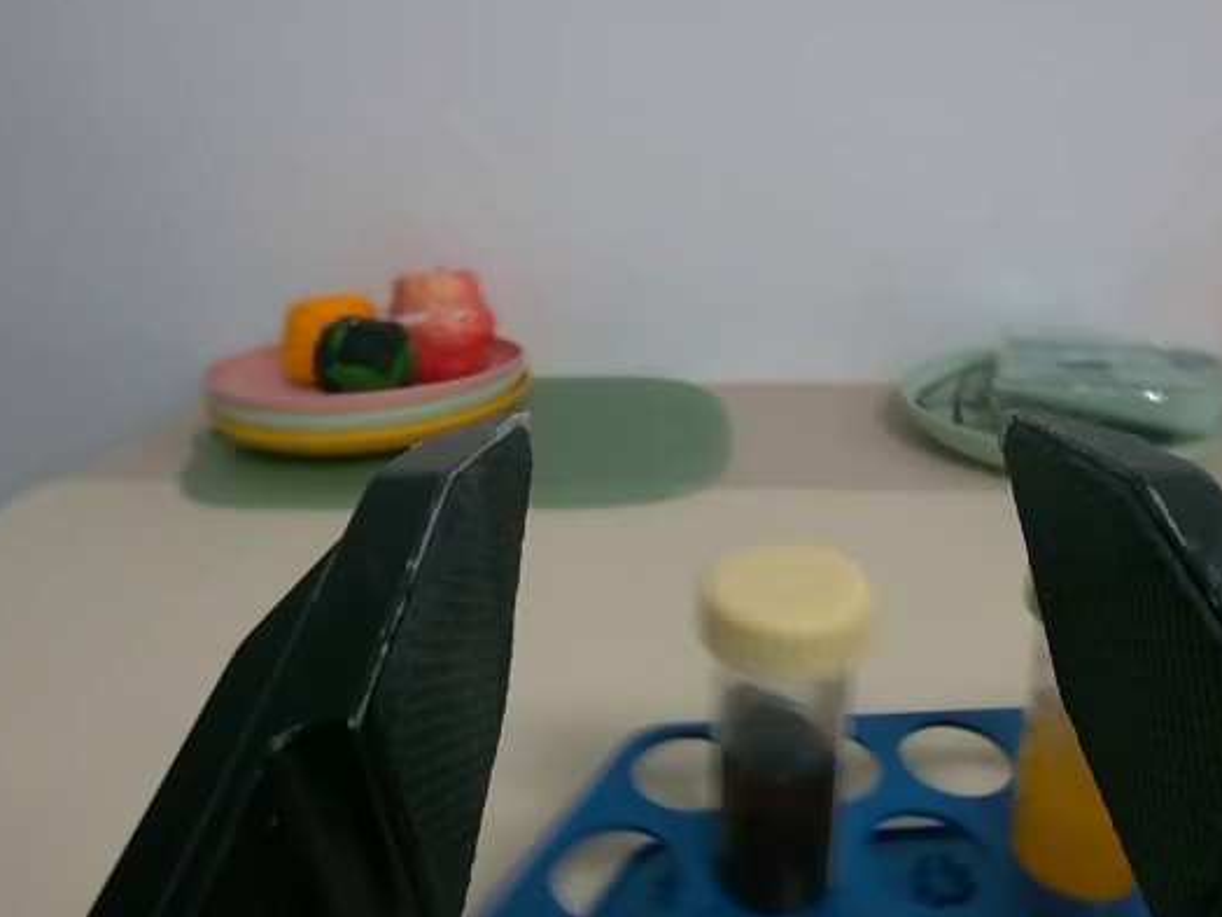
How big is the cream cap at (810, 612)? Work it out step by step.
Physical size ~ 3.5 cm
Edges: (700, 612), (875, 612)
Size in the image = 875 - 700 = 175 px
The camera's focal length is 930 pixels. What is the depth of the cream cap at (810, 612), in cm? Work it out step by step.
Depth = focal length * physical size / size in the image = 930 * 3.5 / 175 = 18.6 cm
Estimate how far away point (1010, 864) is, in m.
0.211
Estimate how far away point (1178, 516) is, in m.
0.071
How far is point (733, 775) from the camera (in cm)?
19.7
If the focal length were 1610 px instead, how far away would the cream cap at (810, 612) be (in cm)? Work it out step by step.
Depth = focal length * physical size / size in the image = 1610 * 3.5 / 175 = 32.2 cm
